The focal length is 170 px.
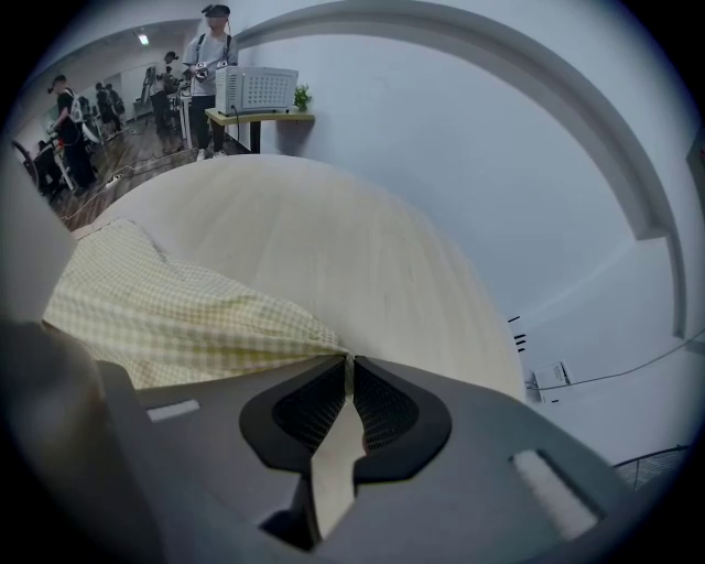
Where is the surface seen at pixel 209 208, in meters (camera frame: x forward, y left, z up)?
(0.215, 0.244, 0.110)

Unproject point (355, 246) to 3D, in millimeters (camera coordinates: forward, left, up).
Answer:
(278, 0, 47)

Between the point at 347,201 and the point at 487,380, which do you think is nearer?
the point at 487,380

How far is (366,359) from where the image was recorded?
0.099 m

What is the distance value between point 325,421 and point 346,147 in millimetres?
1194

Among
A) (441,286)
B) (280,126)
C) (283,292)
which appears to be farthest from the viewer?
(280,126)

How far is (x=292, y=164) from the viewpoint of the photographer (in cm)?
36.7

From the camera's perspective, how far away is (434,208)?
75.6 centimetres

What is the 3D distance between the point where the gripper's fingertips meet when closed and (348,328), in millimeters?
89

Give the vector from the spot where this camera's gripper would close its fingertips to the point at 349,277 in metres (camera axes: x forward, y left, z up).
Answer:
(0.132, 0.001, 0.049)

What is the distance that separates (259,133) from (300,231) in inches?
53.53

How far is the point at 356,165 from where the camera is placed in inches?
36.08

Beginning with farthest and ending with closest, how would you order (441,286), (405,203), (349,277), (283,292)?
(405,203), (441,286), (349,277), (283,292)

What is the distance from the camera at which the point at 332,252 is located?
0.252m

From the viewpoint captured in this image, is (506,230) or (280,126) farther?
(280,126)

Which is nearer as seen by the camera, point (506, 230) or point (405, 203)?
point (405, 203)

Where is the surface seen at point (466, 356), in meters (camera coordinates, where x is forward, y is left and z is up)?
(0.231, -0.187, -0.138)

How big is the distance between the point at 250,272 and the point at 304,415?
0.177 meters

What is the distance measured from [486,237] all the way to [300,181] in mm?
803

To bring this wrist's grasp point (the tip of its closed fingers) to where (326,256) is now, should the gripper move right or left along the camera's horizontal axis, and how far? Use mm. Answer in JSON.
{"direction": "left", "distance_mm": 36}

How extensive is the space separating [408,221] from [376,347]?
0.314m

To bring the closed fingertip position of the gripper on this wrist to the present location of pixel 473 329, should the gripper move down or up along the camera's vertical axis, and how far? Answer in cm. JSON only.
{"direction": "down", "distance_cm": 5.4}

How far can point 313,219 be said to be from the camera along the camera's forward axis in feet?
0.918

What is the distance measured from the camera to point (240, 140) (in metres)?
1.562

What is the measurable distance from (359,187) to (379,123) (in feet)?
2.091

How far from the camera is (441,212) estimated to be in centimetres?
74.0

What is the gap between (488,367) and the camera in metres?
0.233
